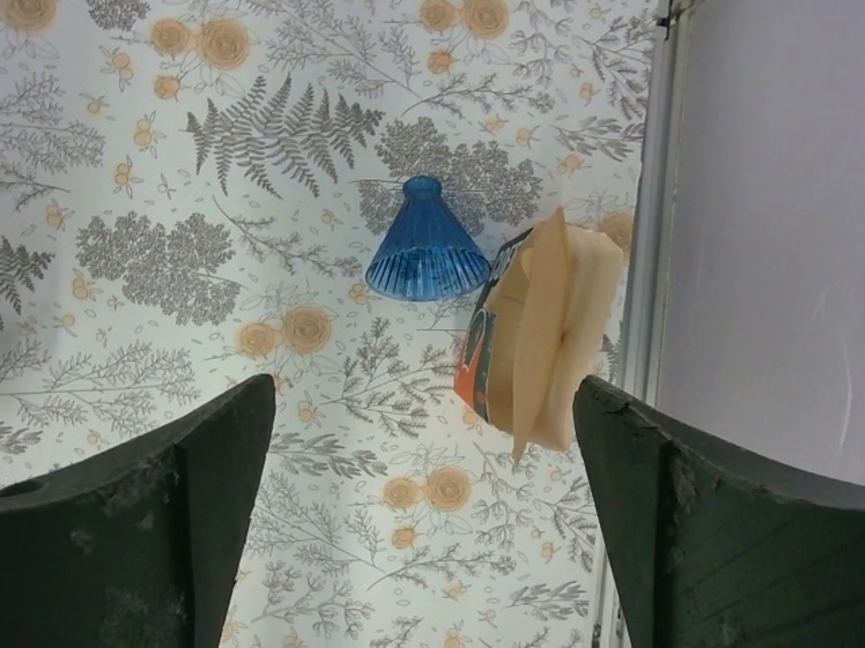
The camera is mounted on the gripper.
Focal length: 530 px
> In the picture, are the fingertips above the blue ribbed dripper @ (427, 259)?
No.
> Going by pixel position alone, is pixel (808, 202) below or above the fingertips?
Above.
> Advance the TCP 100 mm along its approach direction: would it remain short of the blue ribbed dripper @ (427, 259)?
Yes.
